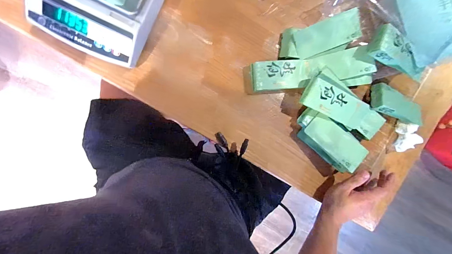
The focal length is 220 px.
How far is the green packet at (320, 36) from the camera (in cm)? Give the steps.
Edges: (279, 50), (360, 25)
True span ~ 17.5 cm
Span in pixels = sqrt((360 - 279)**2 + (50 - 25)**2) = 85 px
Depth = focal length * true span / span in pixels = 220 * 17.5 / 85 = 45.3 cm
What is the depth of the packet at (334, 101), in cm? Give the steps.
Edges: (306, 86), (364, 116)
True span ~ 13.4 cm
Span in pixels = sqrt((364 - 306)**2 + (116 - 86)**2) = 65 px
Depth = focal length * true span / span in pixels = 220 * 13.4 / 65 = 45.4 cm
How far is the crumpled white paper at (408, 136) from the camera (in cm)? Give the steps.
Edges: (398, 120), (398, 152)
True span ~ 7.2 cm
Span in pixels = 152 - 120 = 32 px
Depth = focal length * true span / span in pixels = 220 * 7.2 / 32 = 49.5 cm
